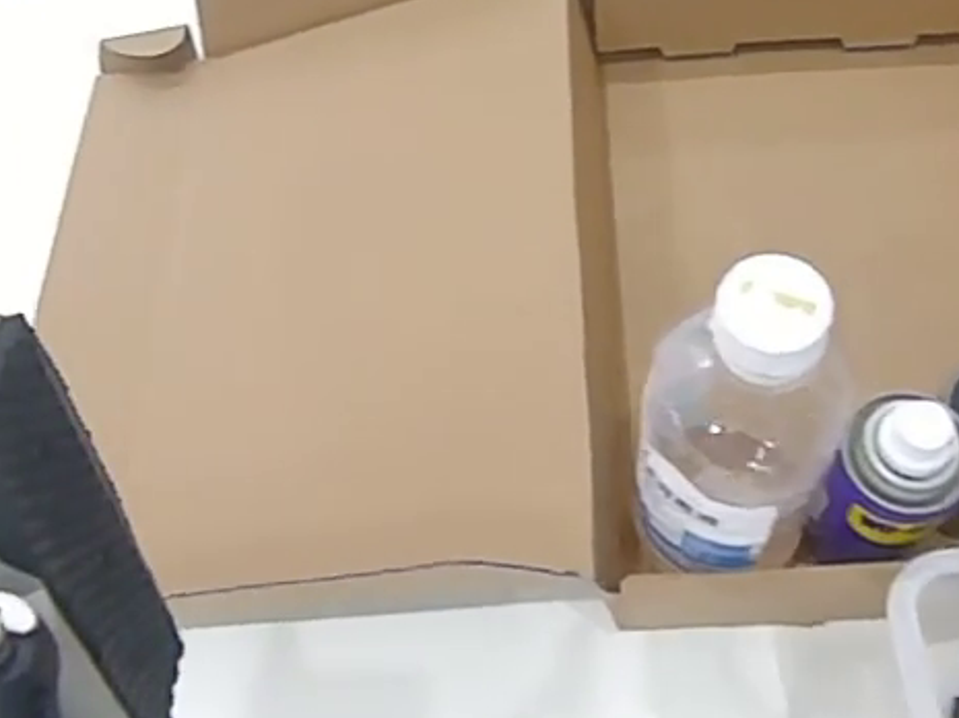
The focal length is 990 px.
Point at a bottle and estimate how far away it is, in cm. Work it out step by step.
Pixel: (743, 407)
Edges: (640, 411), (848, 411)
Span in pixels = 848 - 640 = 208 px
Real span: about 6.2 cm
Distance from the camera = focal length * real span / span in pixels = 990 * 6.2 / 208 = 29.5 cm
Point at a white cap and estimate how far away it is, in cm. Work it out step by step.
Pixel: (772, 308)
Edges: (773, 254), (773, 382)
Span in pixels = 382 - 254 = 128 px
Real span: about 3.3 cm
Distance from the camera = focal length * real span / span in pixels = 990 * 3.3 / 128 = 25.5 cm
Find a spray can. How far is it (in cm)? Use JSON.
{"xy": [908, 461], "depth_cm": 31.4}
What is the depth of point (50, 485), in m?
0.10
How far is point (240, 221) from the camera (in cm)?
46.9
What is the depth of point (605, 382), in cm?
40.7
